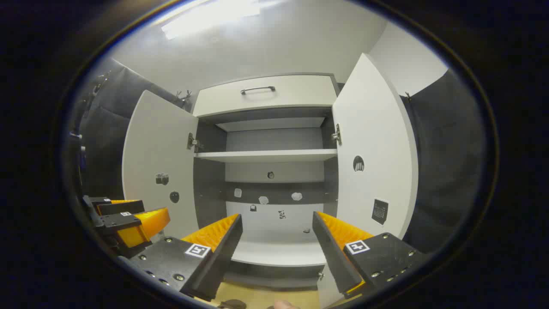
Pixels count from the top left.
Question: The spot at pixel (201, 93) is how far from the camera? I need it in metres. Digits only.
Answer: 0.429

Question: Find the distance between the spot at pixel (276, 86) and the camera. I need it in metres. Digits only.
Answer: 0.403

Question: Who's farther from the camera here, the spot at pixel (237, 99) or the spot at pixel (351, 140)?
Answer: spot at pixel (237, 99)

Question: Seen from the camera, which is farther off, the spot at pixel (318, 143) or the spot at pixel (197, 171)?
Answer: spot at pixel (318, 143)

